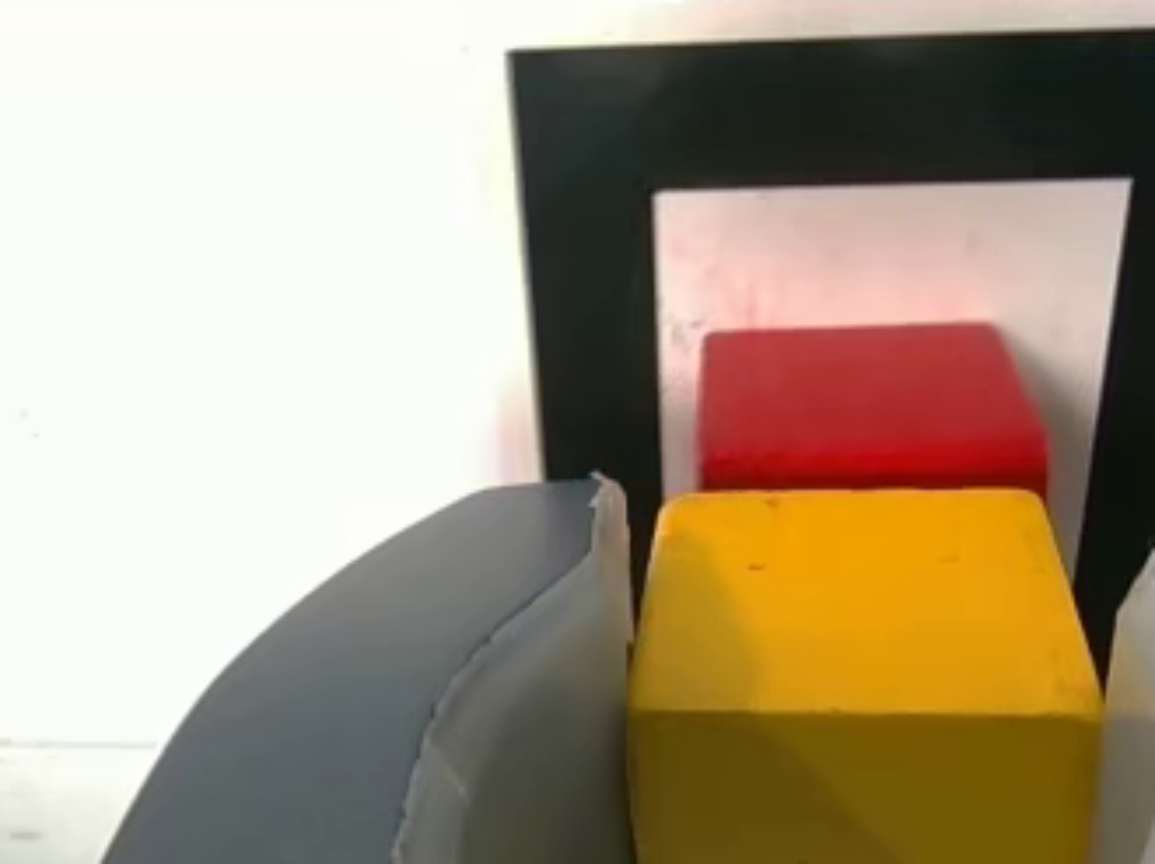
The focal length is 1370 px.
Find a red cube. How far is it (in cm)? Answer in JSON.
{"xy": [810, 407], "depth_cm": 16.5}
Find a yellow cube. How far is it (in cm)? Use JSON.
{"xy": [862, 697], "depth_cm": 11.6}
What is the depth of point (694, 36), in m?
0.17
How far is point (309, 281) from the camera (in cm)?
19.0
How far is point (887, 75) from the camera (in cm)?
17.0
